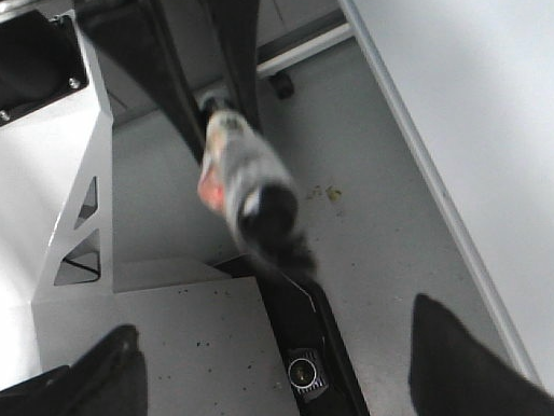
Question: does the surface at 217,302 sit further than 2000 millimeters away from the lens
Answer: no

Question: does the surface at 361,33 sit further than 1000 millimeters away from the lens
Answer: no

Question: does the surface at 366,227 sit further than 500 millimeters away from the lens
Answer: yes

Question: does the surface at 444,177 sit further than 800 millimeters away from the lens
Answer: no

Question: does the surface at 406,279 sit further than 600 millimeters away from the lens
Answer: yes

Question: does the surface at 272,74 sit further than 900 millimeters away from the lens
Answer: yes

